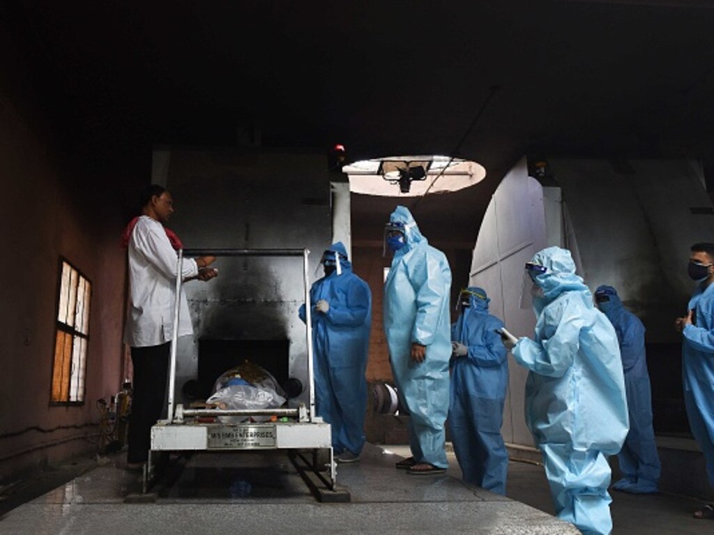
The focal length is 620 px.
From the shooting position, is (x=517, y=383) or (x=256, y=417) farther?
(x=517, y=383)

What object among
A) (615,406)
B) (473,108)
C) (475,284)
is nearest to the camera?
(615,406)

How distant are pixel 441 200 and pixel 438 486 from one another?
6.72m

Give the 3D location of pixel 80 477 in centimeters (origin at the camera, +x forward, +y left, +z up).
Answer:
(310, 138, -105)

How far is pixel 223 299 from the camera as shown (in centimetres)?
525

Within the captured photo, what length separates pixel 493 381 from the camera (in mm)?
3957

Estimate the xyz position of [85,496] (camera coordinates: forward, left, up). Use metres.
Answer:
(2.57, 1.13, -0.95)

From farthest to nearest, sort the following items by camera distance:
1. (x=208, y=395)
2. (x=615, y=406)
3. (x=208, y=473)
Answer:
(x=208, y=395)
(x=208, y=473)
(x=615, y=406)

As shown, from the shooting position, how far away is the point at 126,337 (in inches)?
121

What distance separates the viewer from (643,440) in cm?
454

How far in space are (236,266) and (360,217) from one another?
4.93 m

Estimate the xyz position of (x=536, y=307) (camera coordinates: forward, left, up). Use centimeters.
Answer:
(326, -94, -21)

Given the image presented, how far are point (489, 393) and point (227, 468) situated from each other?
1671mm

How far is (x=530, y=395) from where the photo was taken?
9.75 ft

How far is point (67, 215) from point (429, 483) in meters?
5.04

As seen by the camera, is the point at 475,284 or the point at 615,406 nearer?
the point at 615,406

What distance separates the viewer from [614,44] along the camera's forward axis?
16.4ft

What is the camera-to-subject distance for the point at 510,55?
5.19 m

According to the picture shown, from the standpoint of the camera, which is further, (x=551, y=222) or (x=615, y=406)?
(x=551, y=222)

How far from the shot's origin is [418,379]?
135 inches

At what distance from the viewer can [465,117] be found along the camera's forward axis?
20.8ft

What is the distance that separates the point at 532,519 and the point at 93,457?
20.8ft

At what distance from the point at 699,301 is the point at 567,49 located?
95.7 inches
